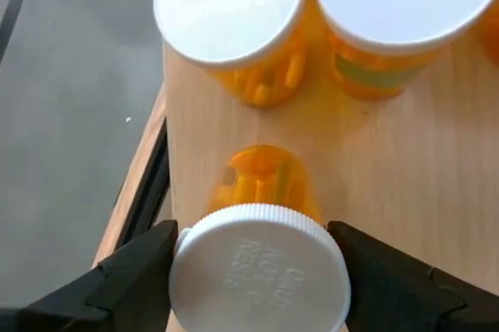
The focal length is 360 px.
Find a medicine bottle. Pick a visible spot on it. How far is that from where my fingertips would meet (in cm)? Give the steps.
Where the fingertips would meet: at (258, 239), depth ≈ 11.0 cm
Medicine bottle: at (259, 274), depth ≈ 8.4 cm
Forward = object depth - fingertip depth = 8.4 - 11.0 = -2.6 cm
Right of the fingertips ≈ -0.2 cm
Down from the fingertips ≈ 0.4 cm
Total distance = sqrt(forward^2 + right^2 + down^2) = sqrt((-2.6)^2 + (-0.2)^2 + 0.4^2) = 2.6 cm
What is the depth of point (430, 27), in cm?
8.4
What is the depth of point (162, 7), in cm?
10.4
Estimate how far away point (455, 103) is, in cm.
13.6
